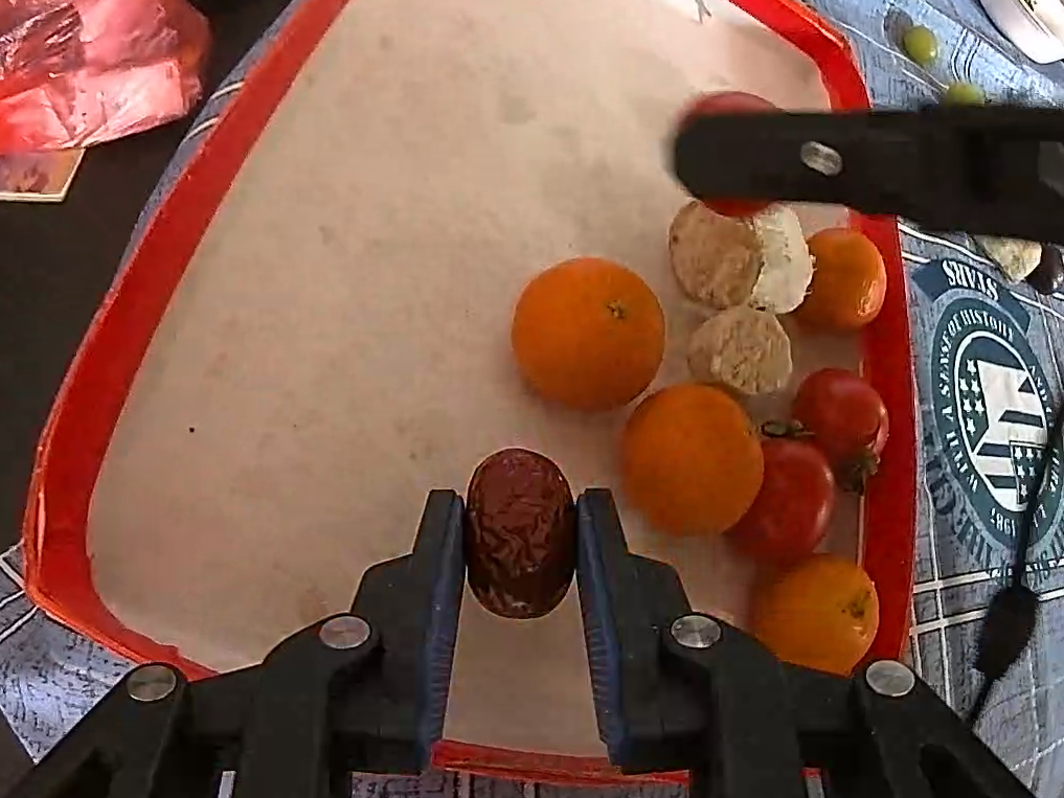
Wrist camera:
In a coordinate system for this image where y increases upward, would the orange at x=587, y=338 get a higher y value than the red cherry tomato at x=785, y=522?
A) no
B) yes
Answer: B
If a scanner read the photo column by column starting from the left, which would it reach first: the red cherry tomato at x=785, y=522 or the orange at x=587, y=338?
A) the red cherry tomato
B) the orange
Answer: B
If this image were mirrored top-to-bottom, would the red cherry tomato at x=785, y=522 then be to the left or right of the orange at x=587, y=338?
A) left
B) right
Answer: B
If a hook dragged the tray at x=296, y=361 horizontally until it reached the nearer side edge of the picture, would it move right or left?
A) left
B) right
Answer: A
